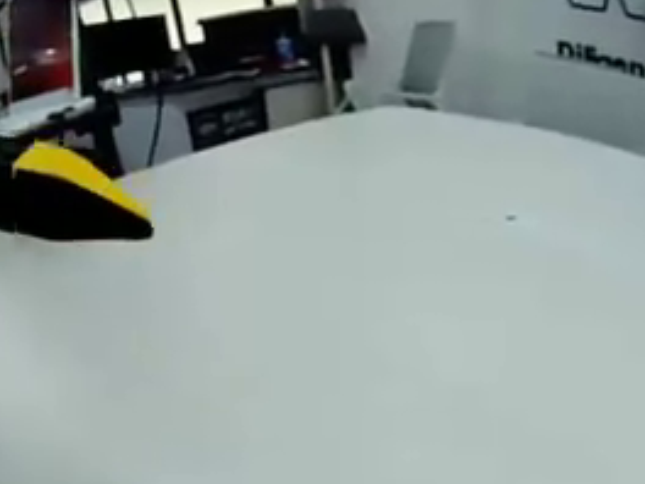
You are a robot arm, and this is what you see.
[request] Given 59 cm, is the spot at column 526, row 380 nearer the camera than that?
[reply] Yes
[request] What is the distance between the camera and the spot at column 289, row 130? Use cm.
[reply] Along the camera's viewing axis, the spot at column 289, row 130 is 90.9 cm out.
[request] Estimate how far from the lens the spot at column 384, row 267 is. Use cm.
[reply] Measured from the camera, the spot at column 384, row 267 is 37.2 cm away.
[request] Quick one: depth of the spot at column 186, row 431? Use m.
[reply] Measured from the camera, the spot at column 186, row 431 is 0.213 m away.
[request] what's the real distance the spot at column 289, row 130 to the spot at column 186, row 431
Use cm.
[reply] distance from the spot at column 289, row 130 to the spot at column 186, row 431 is roughly 75.0 cm
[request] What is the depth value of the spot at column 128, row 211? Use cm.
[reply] The distance from the camera to the spot at column 128, row 211 is 16.0 cm.
